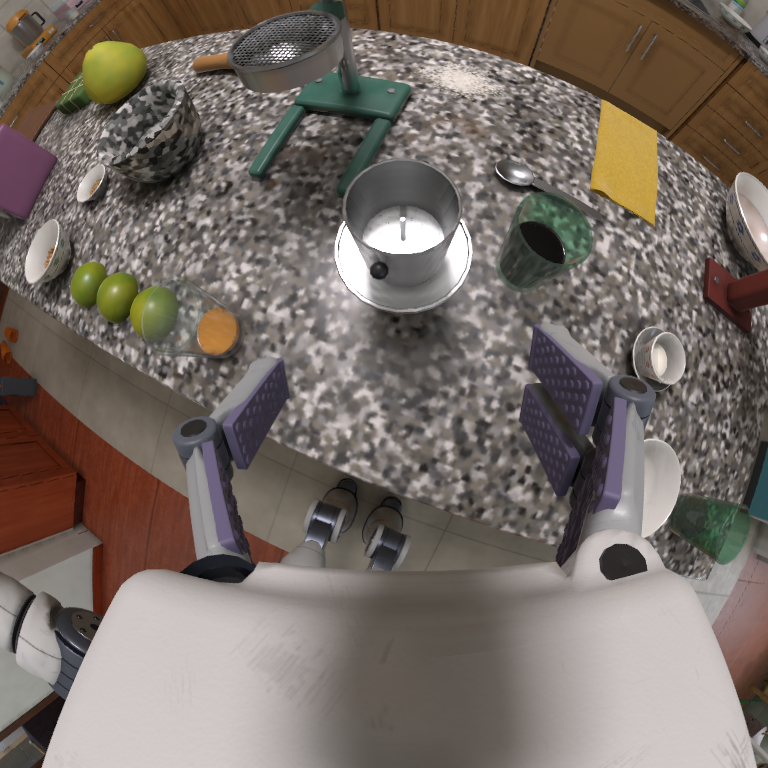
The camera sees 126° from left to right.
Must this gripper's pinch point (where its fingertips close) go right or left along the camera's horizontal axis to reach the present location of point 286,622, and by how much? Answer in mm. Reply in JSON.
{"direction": "left", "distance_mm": 19}

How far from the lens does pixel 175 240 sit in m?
0.384

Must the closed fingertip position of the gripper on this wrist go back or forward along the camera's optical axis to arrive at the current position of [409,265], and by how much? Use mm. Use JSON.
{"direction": "forward", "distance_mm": 73}

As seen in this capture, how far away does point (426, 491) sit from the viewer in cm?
35.5

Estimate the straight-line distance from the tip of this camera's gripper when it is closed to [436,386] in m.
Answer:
0.232

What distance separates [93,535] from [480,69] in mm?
2299

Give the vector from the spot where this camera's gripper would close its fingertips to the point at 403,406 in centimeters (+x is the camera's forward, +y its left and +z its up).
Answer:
(22.9, -1.2, -2.2)

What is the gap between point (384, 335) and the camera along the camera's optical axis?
363 millimetres

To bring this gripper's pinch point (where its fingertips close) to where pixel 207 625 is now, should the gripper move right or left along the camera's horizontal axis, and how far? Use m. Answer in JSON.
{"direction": "left", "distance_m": 0.028}

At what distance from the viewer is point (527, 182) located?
1.145ft

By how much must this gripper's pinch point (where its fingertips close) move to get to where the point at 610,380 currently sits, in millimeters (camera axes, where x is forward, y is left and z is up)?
(-49, -53, 2)

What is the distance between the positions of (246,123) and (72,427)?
5.874ft

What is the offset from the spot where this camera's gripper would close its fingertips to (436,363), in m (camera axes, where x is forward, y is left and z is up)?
(0.228, -0.046, 0.022)

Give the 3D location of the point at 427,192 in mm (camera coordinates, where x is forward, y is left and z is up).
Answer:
(216, -30, 133)

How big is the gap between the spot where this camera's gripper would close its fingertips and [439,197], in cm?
15.3

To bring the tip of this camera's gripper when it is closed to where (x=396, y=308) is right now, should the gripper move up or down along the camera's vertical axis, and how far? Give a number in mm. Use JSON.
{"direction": "up", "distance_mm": 57}

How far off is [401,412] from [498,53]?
188.1 cm

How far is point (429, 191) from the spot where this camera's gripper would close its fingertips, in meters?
0.158

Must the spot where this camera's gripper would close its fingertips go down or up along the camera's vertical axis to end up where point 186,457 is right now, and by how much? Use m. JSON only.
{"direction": "down", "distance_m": 0.020}

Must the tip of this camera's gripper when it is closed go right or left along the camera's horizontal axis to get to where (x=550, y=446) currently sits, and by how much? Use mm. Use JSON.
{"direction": "right", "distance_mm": 49}
